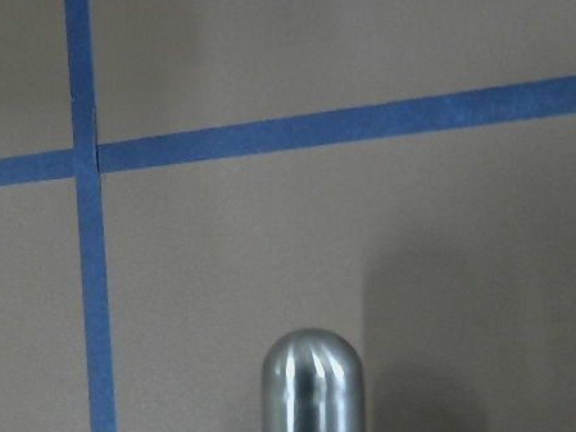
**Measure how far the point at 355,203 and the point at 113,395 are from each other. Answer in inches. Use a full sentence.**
In the real scene, the point at 355,203 and the point at 113,395 are separated by 4.0 in, point to point.

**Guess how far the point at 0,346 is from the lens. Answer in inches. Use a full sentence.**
In camera coordinates, the point at 0,346 has a depth of 8.3 in.

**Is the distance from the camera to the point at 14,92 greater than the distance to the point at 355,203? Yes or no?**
Yes

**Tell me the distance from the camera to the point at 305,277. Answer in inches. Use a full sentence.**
The distance from the camera to the point at 305,277 comes out to 6.9 in.

